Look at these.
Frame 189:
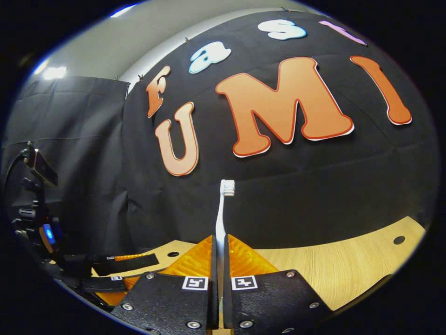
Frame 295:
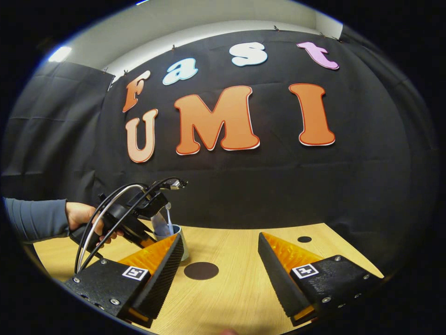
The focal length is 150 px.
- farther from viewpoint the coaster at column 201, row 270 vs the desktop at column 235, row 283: The coaster
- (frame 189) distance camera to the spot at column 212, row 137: 492 millimeters
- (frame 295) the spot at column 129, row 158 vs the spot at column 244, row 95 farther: The spot at column 129, row 158
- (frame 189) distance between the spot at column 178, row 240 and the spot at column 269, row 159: 637 millimeters
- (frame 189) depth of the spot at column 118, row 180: 789 millimeters
